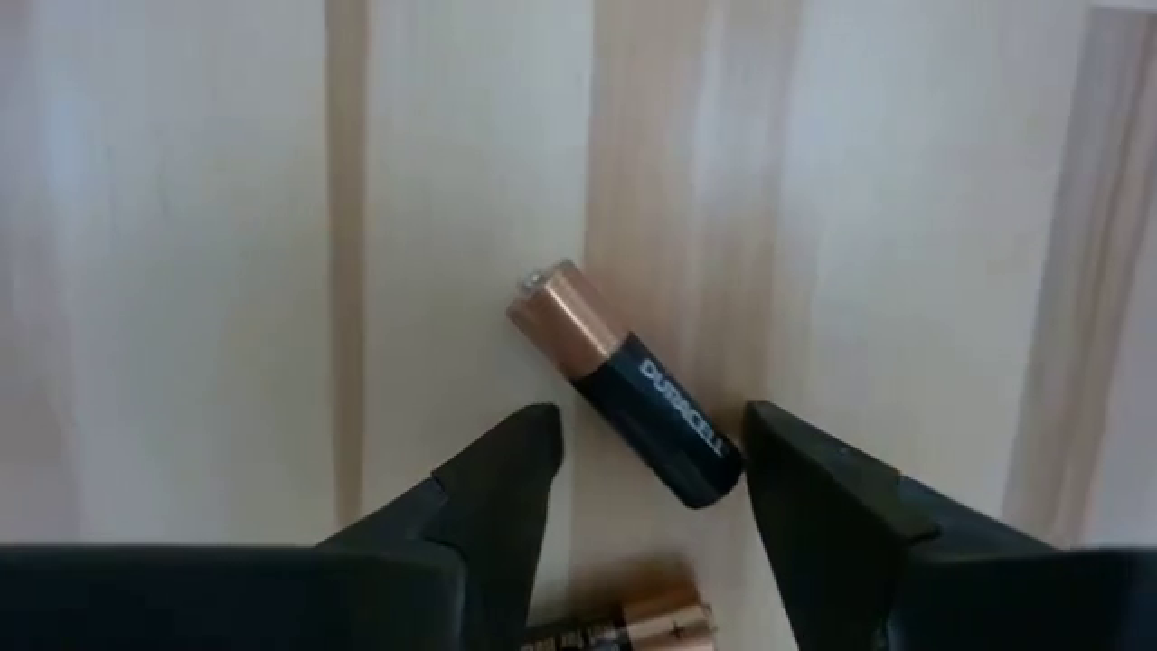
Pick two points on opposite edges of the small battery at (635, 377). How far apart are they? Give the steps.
Actual size ≈ 1.2 cm
Endpoints: (599, 411), (656, 358)
Apparent size = sqrt((656 - 599)^2 + (411 - 358)^2) = 78 px
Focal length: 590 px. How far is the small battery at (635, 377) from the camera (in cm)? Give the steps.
Distance from the camera = focal length * actual size / apparent size = 590 * 1.2 / 78 = 9.1 cm
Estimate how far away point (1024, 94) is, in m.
0.10
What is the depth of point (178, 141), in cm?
9.0
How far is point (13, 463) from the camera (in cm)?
9.7
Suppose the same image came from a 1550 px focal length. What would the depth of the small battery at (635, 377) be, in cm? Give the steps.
Distance from the camera = focal length * actual size / apparent size = 1550 * 1.2 / 78 = 23.8 cm
